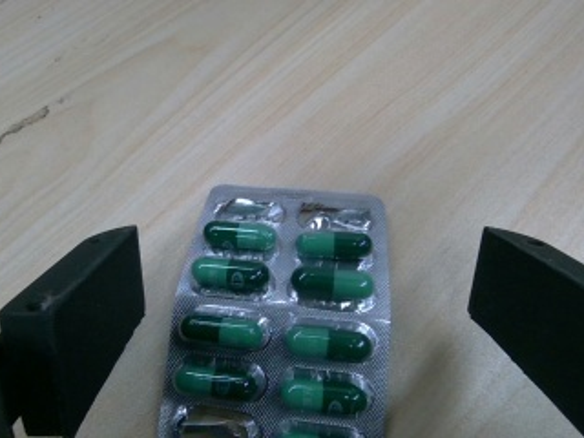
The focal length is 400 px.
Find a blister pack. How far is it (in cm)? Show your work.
Pixel: (278, 360)
Endpoints: (174, 309), (389, 321)
Size in the image = √((389 − 174)² + (321 − 309)²) = 215 px
True size ≈ 5.8 cm
Distance from the camera = focal length × true size / size in the image = 400 × 5.8 / 215 = 10.8 cm
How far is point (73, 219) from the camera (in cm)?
13.7
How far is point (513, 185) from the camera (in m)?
0.128
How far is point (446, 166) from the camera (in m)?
0.134
